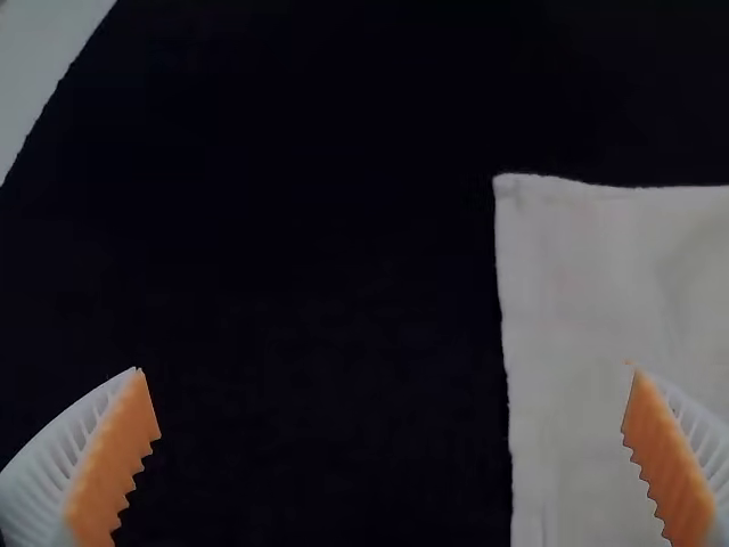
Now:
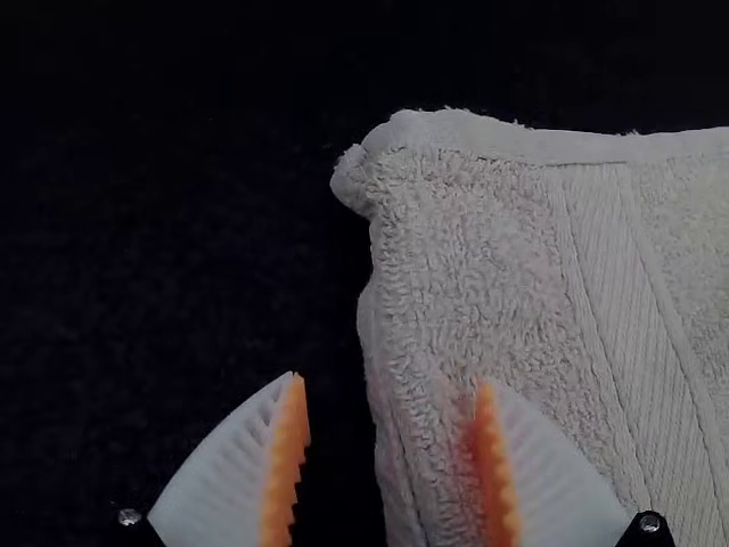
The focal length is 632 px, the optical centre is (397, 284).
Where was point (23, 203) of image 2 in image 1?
[379, 168]
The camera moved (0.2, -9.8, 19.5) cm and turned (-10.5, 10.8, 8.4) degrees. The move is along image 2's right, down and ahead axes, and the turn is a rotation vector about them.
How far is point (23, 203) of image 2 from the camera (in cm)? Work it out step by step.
In image 1: (379, 168)
Lens distortion: too large to triangulate
Estimated depth ≈ 11.9 cm
